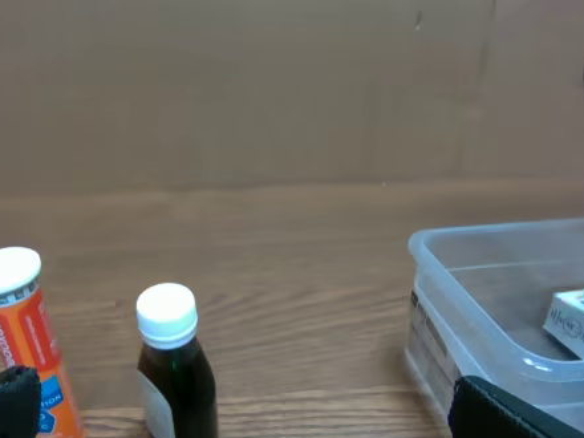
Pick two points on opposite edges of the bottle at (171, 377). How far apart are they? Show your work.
Physical span ≈ 3.9 cm
Edges: (141, 381), (212, 373)
Span in the image = √((212 − 141)² + (381 − 373)²) = 71 px
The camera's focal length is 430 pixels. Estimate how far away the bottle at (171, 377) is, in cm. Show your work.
Depth = focal length × physical span / span in the image = 430 × 3.9 / 71 = 23.6 cm
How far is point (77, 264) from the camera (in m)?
0.449
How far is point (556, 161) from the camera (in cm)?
64.7
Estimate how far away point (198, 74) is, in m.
0.544
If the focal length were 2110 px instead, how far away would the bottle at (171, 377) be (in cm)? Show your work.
Depth = focal length × physical span / span in the image = 2110 × 3.9 / 71 = 115.9 cm
